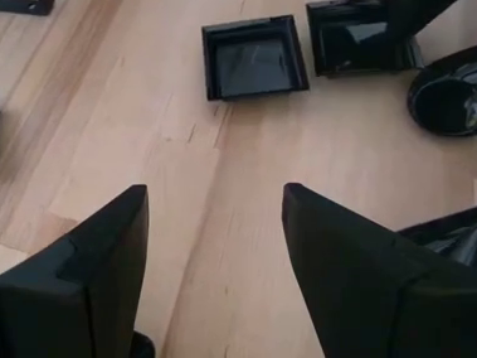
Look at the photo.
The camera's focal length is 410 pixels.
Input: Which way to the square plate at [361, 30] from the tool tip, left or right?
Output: right
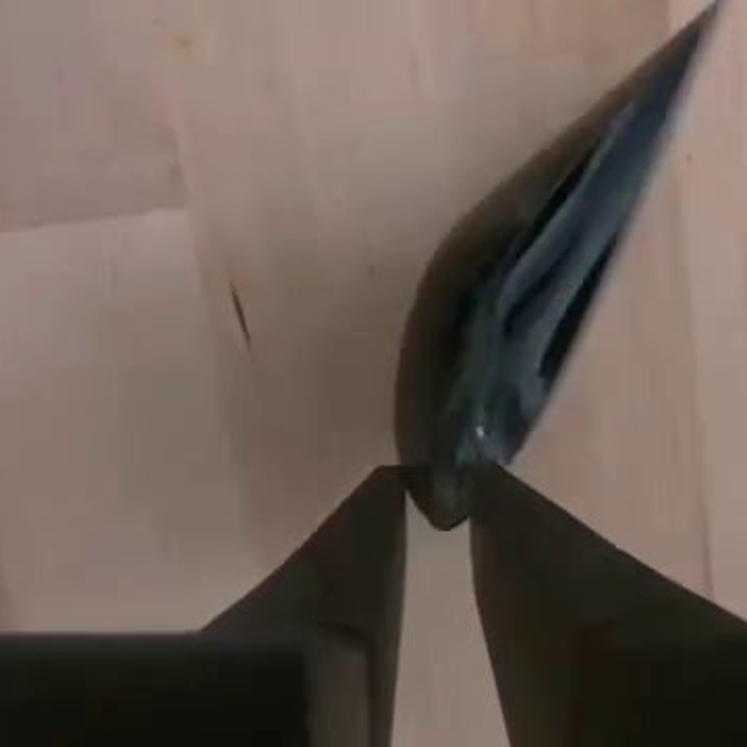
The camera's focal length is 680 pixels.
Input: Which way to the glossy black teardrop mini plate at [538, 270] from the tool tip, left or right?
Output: right
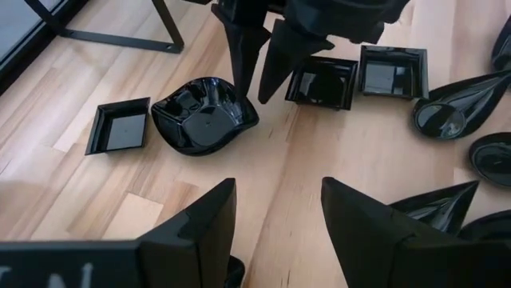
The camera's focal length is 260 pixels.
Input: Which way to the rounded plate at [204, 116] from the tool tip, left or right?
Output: left
